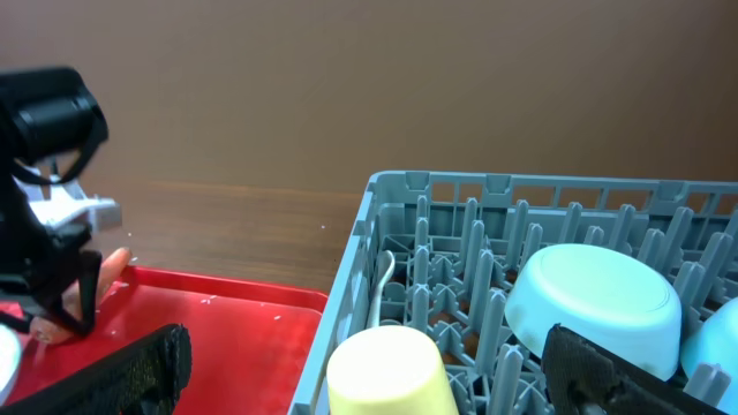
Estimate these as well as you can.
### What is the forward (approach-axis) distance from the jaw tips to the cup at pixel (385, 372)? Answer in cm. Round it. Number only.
5

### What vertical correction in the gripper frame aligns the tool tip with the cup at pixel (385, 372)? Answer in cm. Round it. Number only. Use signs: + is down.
7

